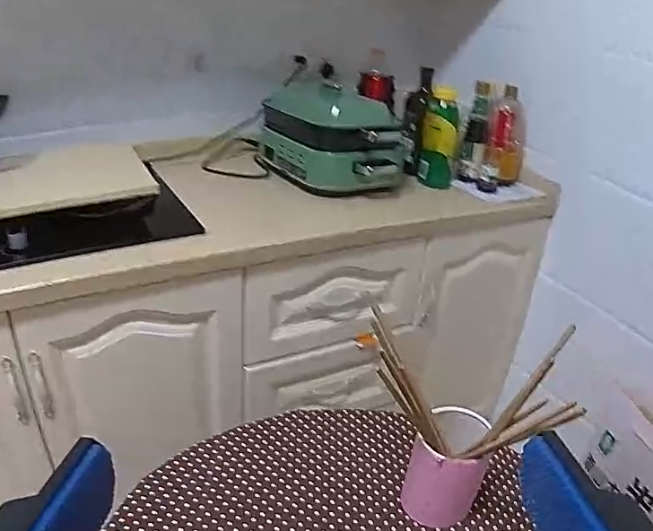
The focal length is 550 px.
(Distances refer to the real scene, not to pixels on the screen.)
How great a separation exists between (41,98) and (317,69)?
0.712 meters

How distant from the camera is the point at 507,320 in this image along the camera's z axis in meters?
1.391

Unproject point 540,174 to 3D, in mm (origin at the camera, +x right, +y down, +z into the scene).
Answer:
(535, -231, 1307)

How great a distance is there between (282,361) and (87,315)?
0.395m

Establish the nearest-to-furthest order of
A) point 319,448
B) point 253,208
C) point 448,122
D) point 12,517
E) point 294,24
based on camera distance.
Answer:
point 12,517
point 319,448
point 253,208
point 448,122
point 294,24

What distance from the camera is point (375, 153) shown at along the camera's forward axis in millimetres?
1101

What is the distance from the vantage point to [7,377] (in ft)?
2.538

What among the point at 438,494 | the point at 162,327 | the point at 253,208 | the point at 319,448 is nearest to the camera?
the point at 438,494

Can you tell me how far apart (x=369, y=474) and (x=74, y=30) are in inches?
43.36

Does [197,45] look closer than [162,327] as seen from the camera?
No

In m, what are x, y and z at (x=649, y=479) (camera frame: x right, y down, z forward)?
(0.665, 0.428, 0.933)

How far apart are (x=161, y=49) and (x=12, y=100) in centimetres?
37.2

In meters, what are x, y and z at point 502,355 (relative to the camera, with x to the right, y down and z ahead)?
(0.485, 0.244, 1.459)

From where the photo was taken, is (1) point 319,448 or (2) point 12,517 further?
(1) point 319,448

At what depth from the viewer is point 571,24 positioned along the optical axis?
1125 mm

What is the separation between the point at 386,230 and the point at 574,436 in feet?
2.618

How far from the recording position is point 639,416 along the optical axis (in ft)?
3.150

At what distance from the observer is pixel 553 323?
4.410 feet

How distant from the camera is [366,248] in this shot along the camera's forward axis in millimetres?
1037

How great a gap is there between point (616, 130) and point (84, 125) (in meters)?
1.215

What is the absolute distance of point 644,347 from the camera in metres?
1.106

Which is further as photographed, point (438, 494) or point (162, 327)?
point (162, 327)

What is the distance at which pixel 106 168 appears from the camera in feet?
3.221
